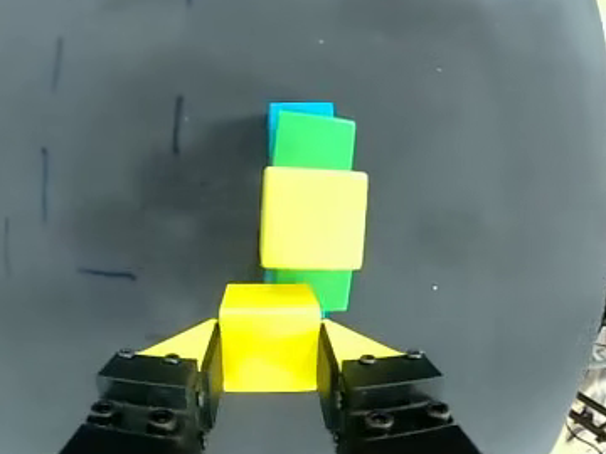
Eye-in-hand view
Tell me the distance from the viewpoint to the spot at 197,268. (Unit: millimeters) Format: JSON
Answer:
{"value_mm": 190}
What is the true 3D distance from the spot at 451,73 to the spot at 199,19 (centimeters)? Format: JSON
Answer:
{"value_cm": 16.1}
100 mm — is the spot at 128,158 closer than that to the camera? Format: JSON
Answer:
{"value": false}
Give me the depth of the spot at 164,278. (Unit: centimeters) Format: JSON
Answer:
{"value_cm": 18.7}
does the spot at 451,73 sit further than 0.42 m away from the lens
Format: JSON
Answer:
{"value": false}
